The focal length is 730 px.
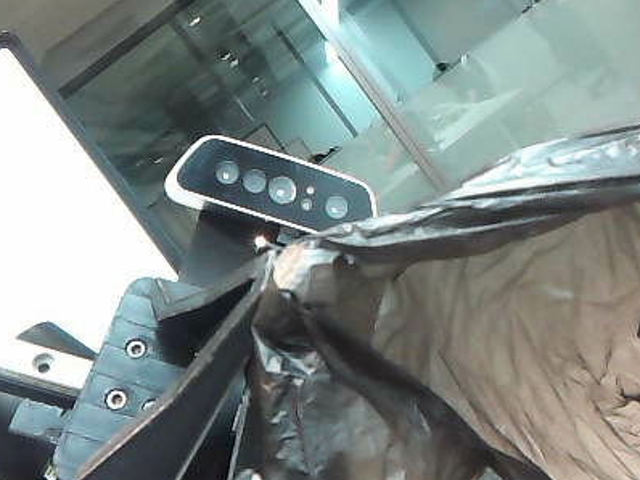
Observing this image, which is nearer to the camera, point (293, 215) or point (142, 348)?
point (142, 348)

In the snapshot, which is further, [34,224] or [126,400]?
[34,224]

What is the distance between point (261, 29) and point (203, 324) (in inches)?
130.75

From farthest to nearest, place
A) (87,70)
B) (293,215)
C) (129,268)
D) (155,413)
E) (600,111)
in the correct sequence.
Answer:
(87,70) > (600,111) > (129,268) > (293,215) > (155,413)

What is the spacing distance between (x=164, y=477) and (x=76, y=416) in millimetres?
30

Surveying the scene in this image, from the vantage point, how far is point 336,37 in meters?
2.666

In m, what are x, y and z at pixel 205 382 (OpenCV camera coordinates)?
(-0.026, 0.033, 0.171)

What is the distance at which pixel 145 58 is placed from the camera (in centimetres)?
342.8

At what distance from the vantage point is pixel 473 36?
2.952 m

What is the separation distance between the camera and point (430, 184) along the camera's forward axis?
107.59 inches

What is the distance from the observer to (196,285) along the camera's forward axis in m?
0.253

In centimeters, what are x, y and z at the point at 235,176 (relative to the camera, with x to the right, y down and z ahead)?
(-3.0, -2.2, 25.6)

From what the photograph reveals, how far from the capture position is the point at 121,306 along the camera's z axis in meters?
0.216

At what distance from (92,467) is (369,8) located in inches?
121.19

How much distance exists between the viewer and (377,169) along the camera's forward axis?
9.026 feet

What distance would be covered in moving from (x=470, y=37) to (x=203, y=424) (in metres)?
2.985

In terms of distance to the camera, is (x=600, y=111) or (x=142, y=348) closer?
(x=142, y=348)

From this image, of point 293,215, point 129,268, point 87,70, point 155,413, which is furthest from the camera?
point 87,70

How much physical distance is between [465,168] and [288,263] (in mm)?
2610

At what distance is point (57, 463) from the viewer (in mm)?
191

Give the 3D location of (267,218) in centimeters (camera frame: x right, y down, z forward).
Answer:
(-1.8, -0.8, 25.3)

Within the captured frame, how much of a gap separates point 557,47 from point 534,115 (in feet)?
0.852

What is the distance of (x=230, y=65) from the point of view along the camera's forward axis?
11.244ft
